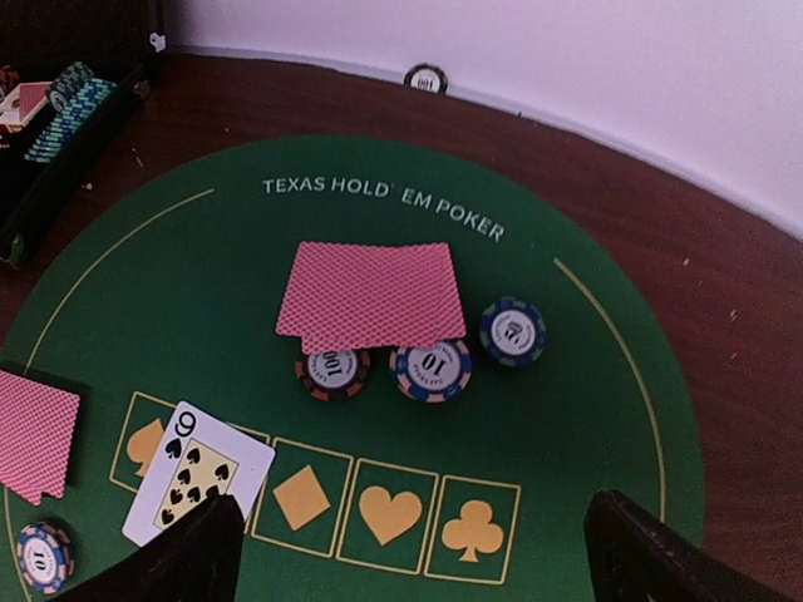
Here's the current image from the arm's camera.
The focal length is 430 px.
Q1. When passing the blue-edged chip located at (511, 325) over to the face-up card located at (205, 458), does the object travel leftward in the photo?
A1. Yes.

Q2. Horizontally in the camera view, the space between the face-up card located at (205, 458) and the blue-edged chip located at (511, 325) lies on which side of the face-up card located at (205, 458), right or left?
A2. Right.

